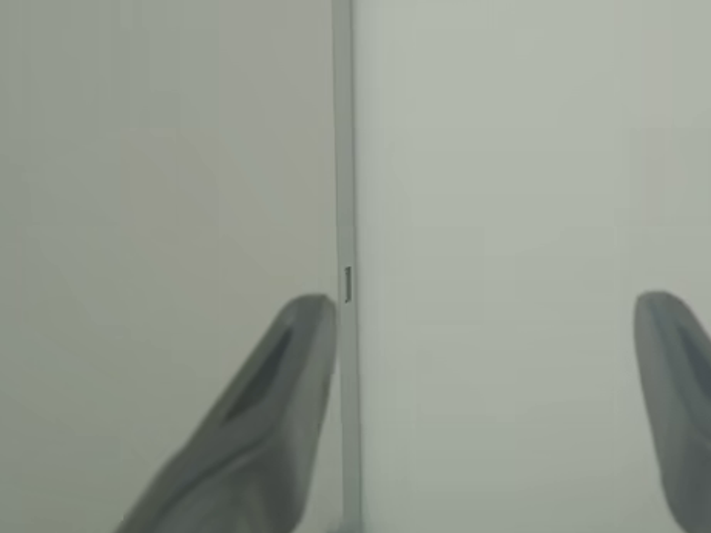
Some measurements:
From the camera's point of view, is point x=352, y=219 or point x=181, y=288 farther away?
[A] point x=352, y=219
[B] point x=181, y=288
[A]
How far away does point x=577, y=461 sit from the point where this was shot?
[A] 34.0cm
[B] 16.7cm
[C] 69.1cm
[C]
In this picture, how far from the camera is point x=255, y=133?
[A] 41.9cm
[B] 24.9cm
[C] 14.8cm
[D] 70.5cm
[D]
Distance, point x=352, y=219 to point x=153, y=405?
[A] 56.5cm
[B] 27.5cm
[B]
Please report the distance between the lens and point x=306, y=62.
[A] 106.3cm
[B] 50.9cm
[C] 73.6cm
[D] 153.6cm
[C]
